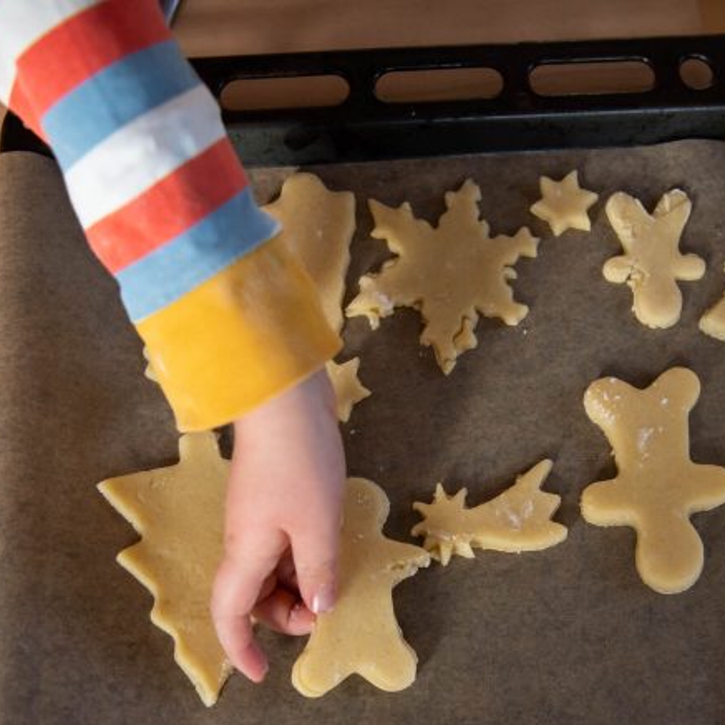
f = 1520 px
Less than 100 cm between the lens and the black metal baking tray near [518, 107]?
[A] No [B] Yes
B

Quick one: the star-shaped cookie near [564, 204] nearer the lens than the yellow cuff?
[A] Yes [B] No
B

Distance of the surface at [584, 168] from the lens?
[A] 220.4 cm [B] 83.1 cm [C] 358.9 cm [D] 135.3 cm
B

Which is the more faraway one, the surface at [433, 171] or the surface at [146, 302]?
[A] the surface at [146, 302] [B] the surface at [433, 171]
B

